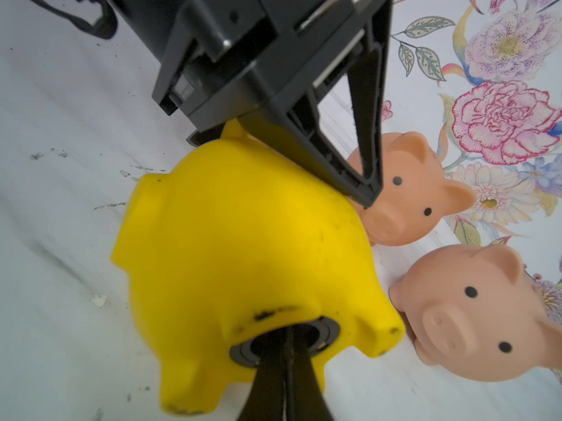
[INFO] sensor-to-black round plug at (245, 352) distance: 3 inches
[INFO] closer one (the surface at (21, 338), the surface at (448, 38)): The surface at (21, 338)
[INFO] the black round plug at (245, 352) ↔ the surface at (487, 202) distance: 21 inches
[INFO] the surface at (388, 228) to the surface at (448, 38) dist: 18 inches
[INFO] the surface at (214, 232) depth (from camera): 3 inches
